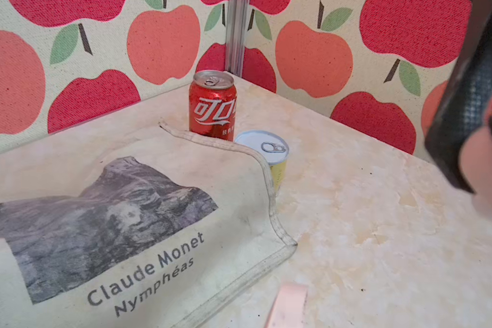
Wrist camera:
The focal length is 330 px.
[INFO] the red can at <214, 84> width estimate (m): 0.060
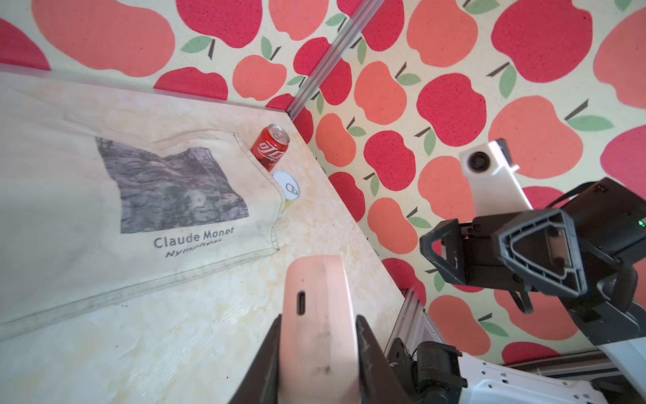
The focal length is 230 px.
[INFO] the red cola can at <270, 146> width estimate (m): 0.084
